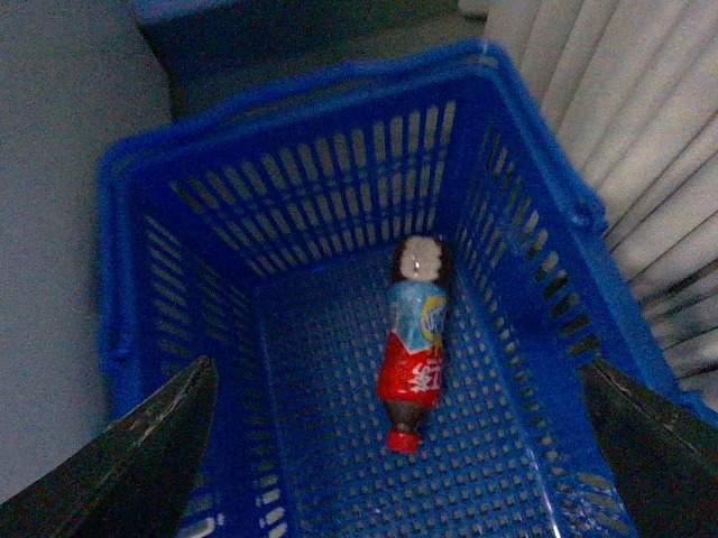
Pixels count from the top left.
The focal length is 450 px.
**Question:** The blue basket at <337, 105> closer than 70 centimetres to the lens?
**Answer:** yep

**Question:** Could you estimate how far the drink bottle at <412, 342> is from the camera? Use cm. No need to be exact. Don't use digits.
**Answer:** forty-six centimetres

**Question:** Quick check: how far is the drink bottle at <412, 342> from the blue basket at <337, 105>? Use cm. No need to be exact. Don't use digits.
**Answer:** twenty-four centimetres

